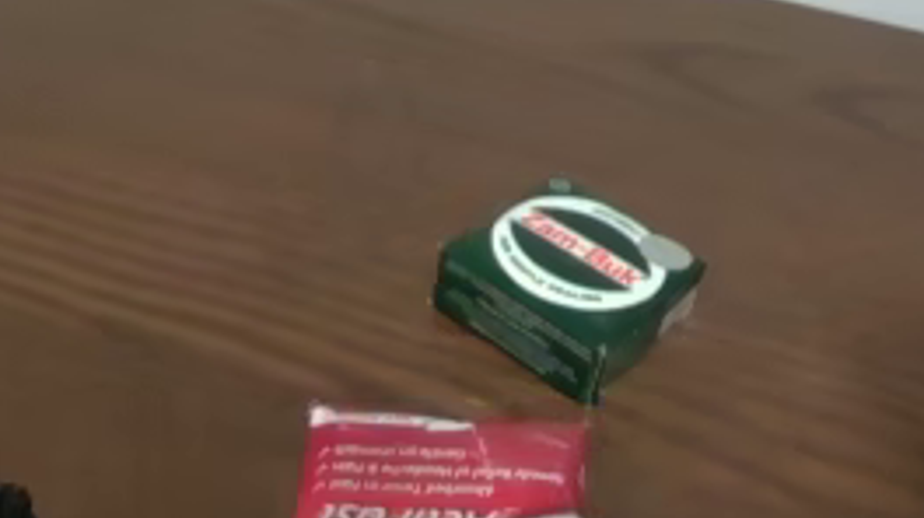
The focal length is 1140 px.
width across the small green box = 6cm
